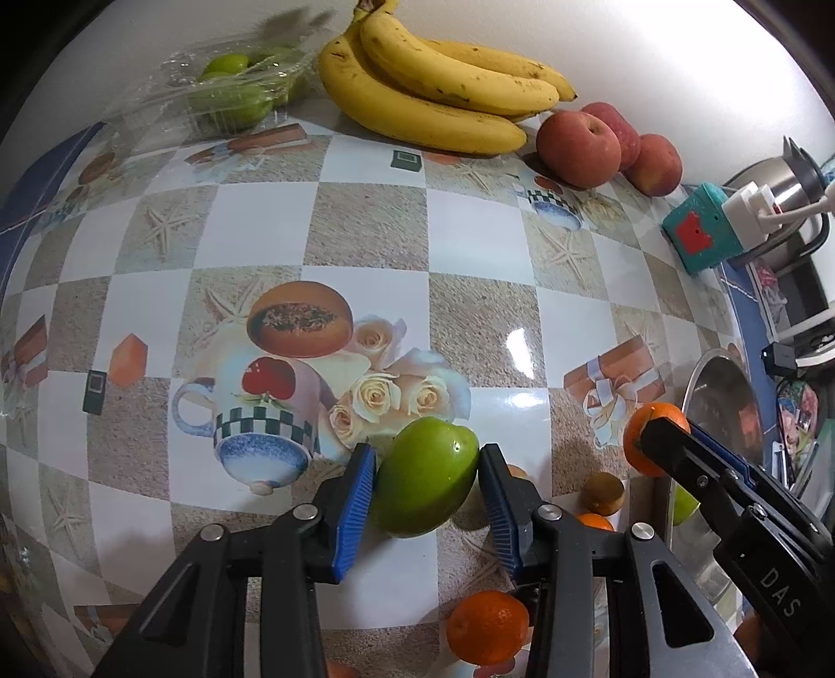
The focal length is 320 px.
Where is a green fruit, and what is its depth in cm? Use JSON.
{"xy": [426, 477], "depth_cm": 10.8}
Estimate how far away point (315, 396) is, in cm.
13.9
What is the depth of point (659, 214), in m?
0.264
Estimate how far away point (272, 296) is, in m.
0.144
